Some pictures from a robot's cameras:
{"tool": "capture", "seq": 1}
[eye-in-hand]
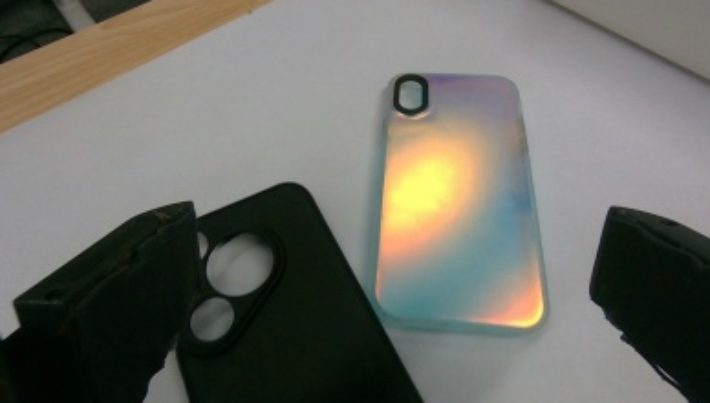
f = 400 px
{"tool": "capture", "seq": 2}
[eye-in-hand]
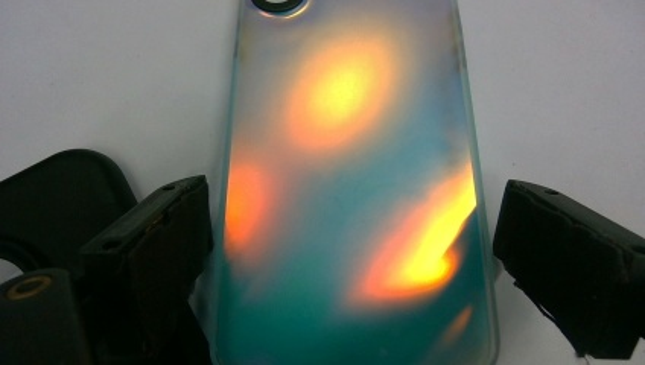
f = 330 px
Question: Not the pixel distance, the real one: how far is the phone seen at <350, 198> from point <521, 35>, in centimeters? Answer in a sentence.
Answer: It comes to 8.9 cm.

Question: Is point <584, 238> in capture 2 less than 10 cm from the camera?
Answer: Yep

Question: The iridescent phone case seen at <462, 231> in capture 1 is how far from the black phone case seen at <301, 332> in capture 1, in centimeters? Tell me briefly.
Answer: About 8.7 cm.

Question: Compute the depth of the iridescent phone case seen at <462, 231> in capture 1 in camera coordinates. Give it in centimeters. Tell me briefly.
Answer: About 18.8 cm.

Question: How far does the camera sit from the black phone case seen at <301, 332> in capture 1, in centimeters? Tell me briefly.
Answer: Maybe 15.6 cm.

